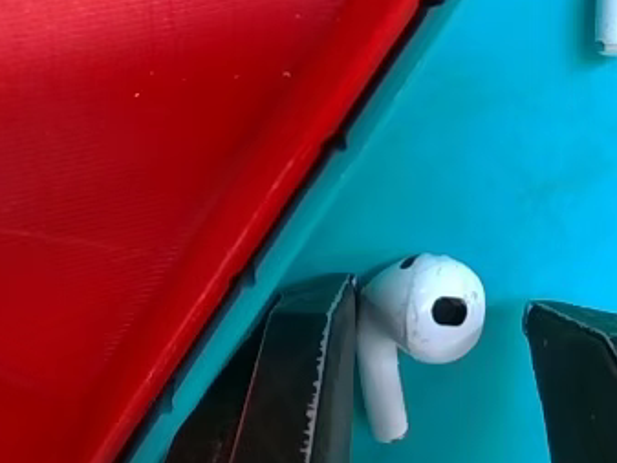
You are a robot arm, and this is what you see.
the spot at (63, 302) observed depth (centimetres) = 9.8
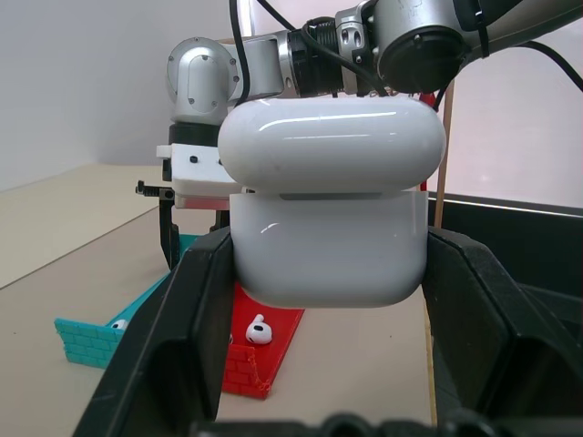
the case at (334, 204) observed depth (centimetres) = 8.6
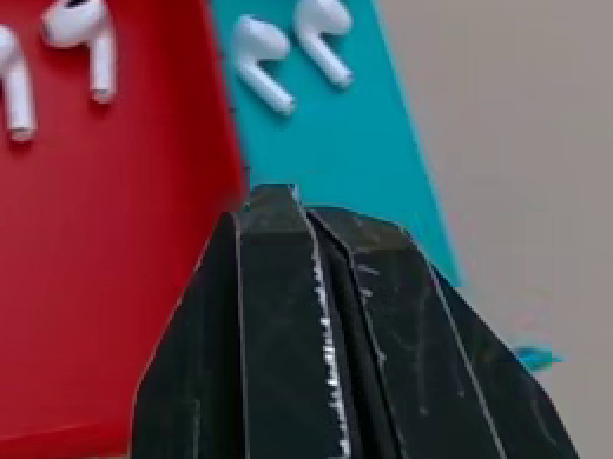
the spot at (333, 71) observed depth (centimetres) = 28.2
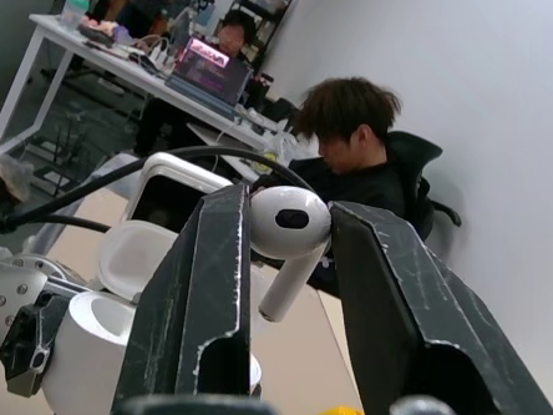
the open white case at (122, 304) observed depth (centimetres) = 21.4
